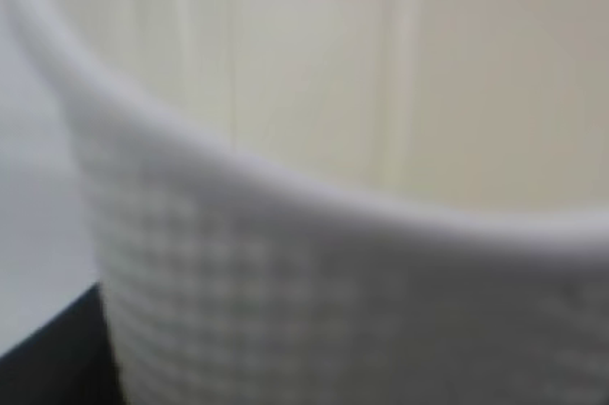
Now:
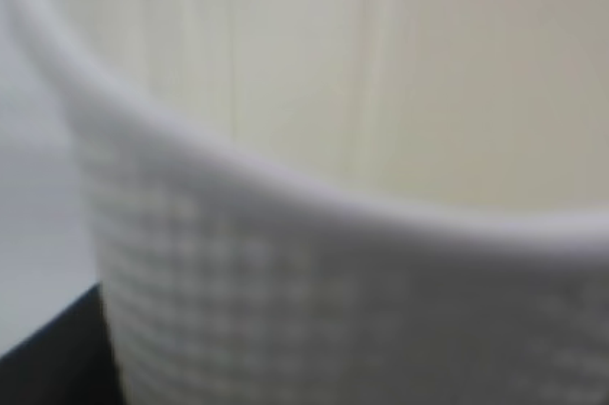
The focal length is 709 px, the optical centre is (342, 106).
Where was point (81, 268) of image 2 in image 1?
[86, 275]
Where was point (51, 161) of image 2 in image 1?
[55, 169]
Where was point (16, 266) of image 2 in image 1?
[21, 273]
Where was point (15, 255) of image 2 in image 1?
[20, 261]
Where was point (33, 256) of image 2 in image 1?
[38, 263]
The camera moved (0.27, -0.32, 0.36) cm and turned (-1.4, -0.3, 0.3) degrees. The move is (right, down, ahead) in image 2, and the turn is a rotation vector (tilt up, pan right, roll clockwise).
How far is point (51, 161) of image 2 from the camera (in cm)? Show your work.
In image 1: (55, 169)
Lens distortion: small
With the camera's turn undone = (55, 169) rotated by (1.4, 0.3, -0.3) degrees = (60, 153)
Shift in x = 60 − 51 = 9 px, too small to triangulate
Depth ≈ 31.8 cm
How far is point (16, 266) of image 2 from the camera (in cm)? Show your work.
In image 1: (21, 273)
Lens distortion: small
With the camera's turn undone = (21, 273) rotated by (1.4, 0.3, -0.3) degrees = (28, 256)
Shift in x = 28 − 16 = 12 px
Pixels from centre = 28 − 342 = -314 px
Depth = (focal length × move right − pixels from centre × move ahead) ÷ shift = (709 × 0.27 − (-314) × 0.36) ÷ 12 = (191.43 − (-113.04)) ÷ 12 = 304.47 ÷ 12 = 25.4 cm
